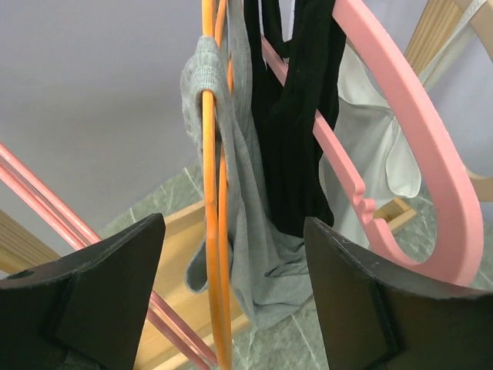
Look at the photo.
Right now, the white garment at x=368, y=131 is 24.2cm from the gripper tips.
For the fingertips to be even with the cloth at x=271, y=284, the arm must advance 9.3cm.
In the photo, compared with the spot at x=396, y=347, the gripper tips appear higher.
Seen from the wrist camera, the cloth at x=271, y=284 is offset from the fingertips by 4.4cm to the right.
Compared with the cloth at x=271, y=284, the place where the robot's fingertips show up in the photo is higher.
